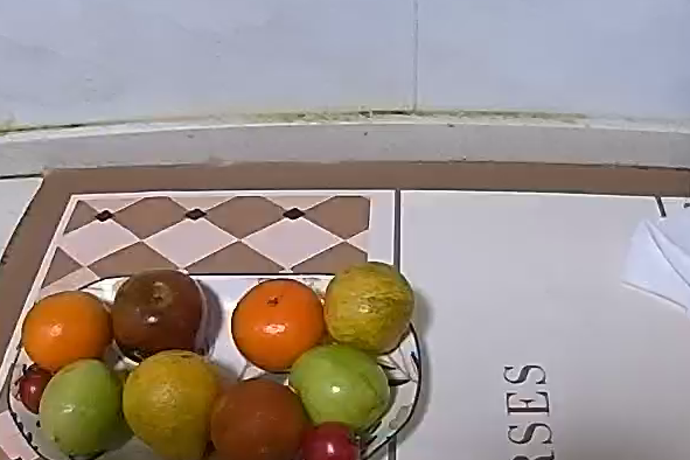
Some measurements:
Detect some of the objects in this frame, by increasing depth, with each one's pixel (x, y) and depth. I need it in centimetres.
- green apple: [79, 408]; 40.4 cm
- green apple: [343, 384]; 40.8 cm
- orange fruit: [60, 330]; 43.4 cm
- orange fruit: [276, 321]; 44.5 cm

